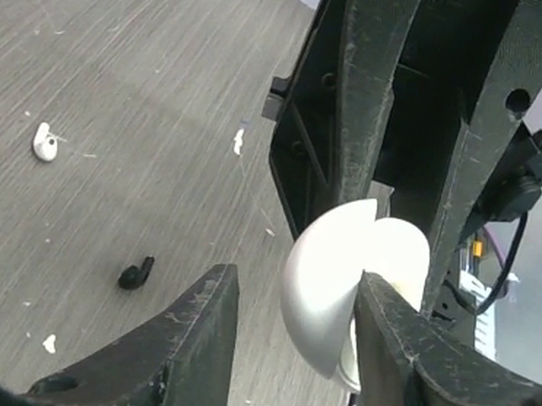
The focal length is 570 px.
> Pixel [484, 130] and pixel [275, 377]: which is further from the camera?
pixel [275, 377]
> Is it the case that pixel [200, 352] is closer to the camera than pixel [468, 62]?
Yes.
> In this image, which is closer: pixel [271, 149] or pixel [151, 59]?
pixel [271, 149]
> Distance from pixel [275, 377] to pixel [180, 156], in centimetres?
18.3
